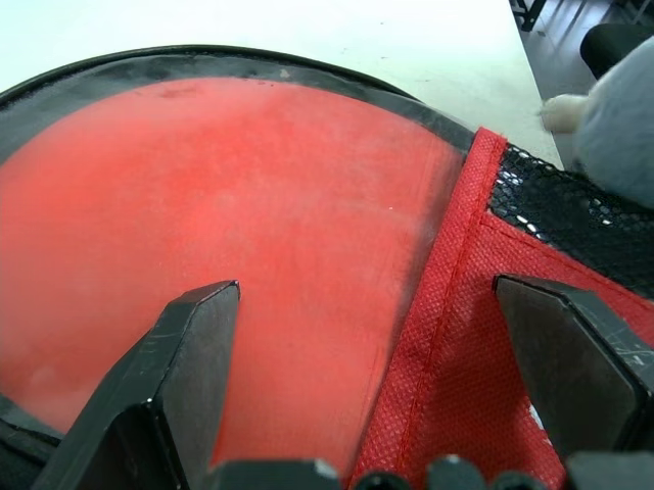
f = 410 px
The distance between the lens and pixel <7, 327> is 3.8 in.
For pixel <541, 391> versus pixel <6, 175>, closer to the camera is pixel <541, 391>.
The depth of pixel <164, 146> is 5.6 in.
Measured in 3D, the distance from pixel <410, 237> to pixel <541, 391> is 2.3 in.
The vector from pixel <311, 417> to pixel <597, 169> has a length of 4.9 in.
